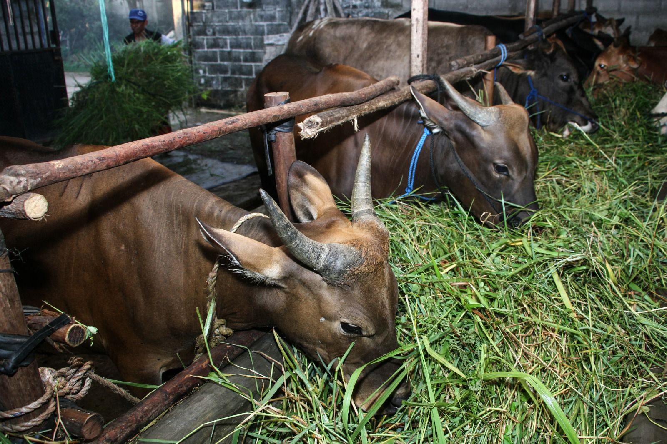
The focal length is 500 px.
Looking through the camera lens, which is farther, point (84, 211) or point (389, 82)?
point (389, 82)

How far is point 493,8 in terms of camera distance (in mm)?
9766

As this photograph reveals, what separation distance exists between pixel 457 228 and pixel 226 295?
182 cm

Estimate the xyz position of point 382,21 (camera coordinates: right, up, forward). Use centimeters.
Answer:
(72, 296, 732)

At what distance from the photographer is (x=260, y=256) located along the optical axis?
2168 millimetres

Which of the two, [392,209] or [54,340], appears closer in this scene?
[54,340]

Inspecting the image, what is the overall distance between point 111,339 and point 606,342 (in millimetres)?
2847

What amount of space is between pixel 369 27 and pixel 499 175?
13.8 ft

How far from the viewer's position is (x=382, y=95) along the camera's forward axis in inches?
160

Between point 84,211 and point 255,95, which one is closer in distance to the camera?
point 84,211

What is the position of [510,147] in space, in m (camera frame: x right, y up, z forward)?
(1.37, 0.58, 3.85)

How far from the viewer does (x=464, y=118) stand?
157 inches

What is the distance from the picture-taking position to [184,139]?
2.32m

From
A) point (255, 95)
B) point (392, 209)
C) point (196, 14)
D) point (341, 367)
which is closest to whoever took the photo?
point (341, 367)

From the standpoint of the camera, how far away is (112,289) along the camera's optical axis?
111 inches

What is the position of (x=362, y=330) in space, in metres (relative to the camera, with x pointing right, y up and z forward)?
(0.13, -0.49, 2.26)

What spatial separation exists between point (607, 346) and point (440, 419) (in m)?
1.08

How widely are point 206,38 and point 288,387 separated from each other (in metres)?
12.4

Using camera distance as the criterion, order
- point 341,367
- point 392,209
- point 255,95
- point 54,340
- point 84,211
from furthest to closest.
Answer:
point 255,95 > point 392,209 > point 84,211 > point 341,367 > point 54,340

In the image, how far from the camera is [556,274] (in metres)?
3.02

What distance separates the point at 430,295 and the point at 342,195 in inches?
70.4

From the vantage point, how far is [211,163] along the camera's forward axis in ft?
27.4

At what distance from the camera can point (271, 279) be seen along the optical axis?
225 cm
